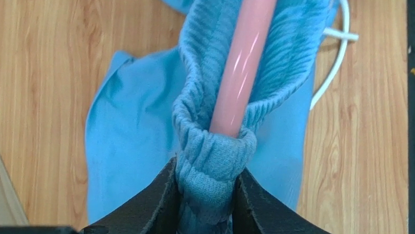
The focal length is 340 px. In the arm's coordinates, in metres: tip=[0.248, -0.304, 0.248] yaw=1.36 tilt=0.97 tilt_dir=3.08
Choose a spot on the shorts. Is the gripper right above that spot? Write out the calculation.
Shorts: pixel (208, 170)
Spot straight below the gripper: (207, 170)
Error right in the picture ≈ 0.007 m
Error up in the picture ≈ 0.000 m
Picture right, in the arm's axes = (cos(yaw), sin(yaw)) = (cos(1.36), sin(1.36)) = (0.209, 0.978)
Picture up, in the arm's axes = (-sin(yaw), cos(yaw)) = (-0.978, 0.209)
Move = error right * picture right + error up * picture up = 0.007 * (0.209, 0.978) + 0.000 * (-0.978, 0.209) = (0.001, 0.007) m
Goal = tip + move = (0.248, -0.304) + (0.001, 0.007) = (0.249, -0.297) m
Distance to move = sqrt(0.001^2 + 0.007^2) = 0.007 m
Lined up (within 0.02 m)? 0.007 < 0.02, so yes
